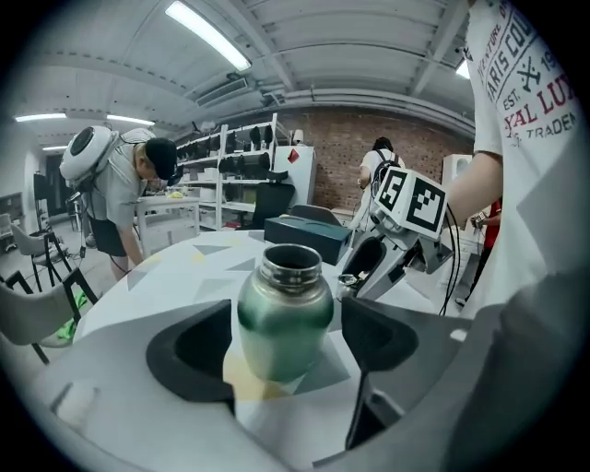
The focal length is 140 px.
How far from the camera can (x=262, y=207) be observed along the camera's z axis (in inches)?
69.36

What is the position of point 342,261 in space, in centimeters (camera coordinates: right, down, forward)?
(13.9, 7.7, 36.2)

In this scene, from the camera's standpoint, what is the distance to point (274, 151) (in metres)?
1.77

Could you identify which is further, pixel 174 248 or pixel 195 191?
pixel 195 191

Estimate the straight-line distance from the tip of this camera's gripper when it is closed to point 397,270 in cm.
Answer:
13.1

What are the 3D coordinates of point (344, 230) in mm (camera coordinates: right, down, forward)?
(158, -6, 400)

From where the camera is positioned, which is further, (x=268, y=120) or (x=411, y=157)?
(x=268, y=120)

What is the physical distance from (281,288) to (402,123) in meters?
2.98

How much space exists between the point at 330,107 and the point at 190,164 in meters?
3.01

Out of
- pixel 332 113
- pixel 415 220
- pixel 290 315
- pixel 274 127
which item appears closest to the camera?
pixel 290 315

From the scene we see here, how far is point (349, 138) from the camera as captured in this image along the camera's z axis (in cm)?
193.6

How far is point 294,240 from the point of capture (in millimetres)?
381

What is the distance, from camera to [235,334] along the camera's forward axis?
0.456 ft

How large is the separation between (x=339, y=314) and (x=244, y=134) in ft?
8.53

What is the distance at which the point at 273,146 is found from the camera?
171.7 centimetres

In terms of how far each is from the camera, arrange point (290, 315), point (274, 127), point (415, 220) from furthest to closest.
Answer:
point (274, 127) > point (415, 220) > point (290, 315)

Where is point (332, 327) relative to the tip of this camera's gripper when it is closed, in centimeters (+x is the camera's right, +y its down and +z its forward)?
(4.6, 7.3, 5.0)

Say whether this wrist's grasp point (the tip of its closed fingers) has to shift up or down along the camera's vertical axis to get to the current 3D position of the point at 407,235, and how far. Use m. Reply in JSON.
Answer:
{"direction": "up", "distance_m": 0.050}

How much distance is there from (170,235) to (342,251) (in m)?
2.04

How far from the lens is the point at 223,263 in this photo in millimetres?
286

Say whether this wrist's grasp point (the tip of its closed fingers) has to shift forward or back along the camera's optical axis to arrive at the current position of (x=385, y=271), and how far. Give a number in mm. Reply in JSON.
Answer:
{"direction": "forward", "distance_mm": 40}

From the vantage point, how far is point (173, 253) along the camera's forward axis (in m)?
0.28

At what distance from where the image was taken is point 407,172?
0.397ft

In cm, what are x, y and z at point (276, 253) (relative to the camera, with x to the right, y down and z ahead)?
(-1.1, 1.5, 10.1)

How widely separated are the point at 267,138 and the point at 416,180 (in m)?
2.05

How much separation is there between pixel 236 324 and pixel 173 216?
1582 mm

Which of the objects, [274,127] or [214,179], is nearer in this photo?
[274,127]
